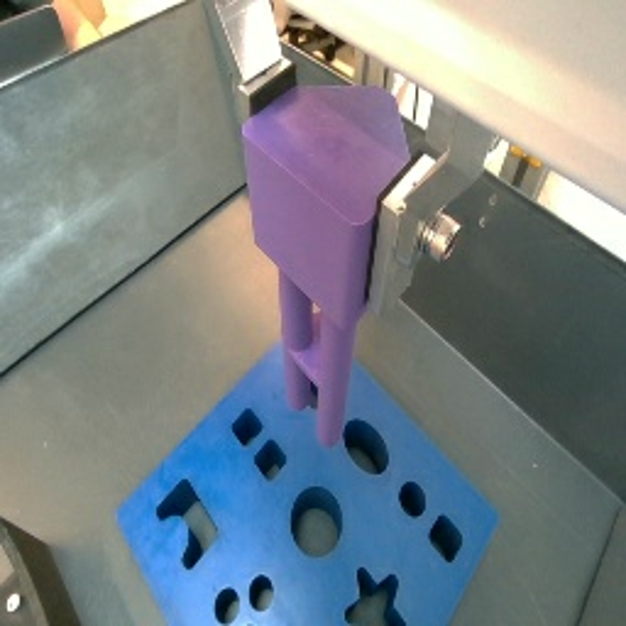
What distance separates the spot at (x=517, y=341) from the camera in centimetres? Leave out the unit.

39.2

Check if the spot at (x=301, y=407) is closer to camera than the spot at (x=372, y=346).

Yes

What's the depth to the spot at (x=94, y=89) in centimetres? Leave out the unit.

47.4

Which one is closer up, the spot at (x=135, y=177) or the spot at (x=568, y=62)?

spot at (x=568, y=62)

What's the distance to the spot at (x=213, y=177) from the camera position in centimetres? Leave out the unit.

56.8

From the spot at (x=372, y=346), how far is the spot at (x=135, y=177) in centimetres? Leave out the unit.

35.6

